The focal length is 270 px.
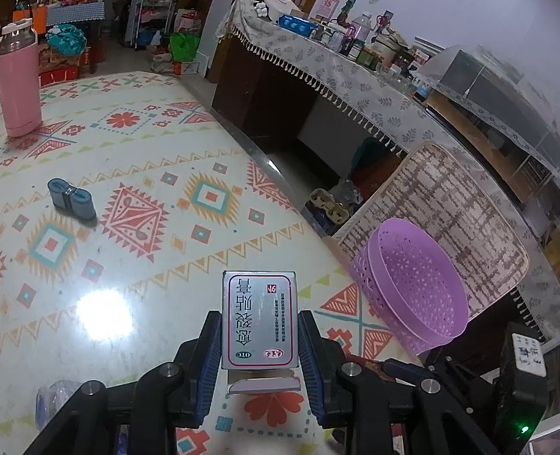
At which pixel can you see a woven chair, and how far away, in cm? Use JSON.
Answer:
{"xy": [448, 221], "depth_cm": 52.6}

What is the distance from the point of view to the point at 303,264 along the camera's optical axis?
287mm

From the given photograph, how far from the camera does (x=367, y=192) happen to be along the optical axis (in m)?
1.244

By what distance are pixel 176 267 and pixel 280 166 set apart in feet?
5.300

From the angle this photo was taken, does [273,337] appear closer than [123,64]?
Yes

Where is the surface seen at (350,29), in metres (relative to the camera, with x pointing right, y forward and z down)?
(0.325, 0.903, -0.877)

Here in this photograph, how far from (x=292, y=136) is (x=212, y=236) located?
68.37 inches

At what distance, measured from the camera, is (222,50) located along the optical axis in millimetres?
2155

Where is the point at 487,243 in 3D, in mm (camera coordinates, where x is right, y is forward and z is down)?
(474, 471, 23)

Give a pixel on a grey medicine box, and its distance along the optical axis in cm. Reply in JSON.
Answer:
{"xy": [260, 319], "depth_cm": 11.2}

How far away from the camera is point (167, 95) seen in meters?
0.431

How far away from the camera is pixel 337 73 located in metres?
0.945

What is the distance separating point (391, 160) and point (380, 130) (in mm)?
276

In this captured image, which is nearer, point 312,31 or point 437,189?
point 437,189

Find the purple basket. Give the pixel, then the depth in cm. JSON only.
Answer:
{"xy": [414, 282], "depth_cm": 45.5}

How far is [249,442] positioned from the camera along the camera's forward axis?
0.151m

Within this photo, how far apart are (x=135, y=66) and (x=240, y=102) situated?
1883mm

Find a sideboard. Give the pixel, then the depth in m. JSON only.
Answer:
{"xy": [349, 74], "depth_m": 0.910}

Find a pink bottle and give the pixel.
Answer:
(17, 87)

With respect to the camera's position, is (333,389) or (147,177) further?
(147,177)

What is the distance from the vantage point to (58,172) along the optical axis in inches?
9.23

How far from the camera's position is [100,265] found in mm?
196
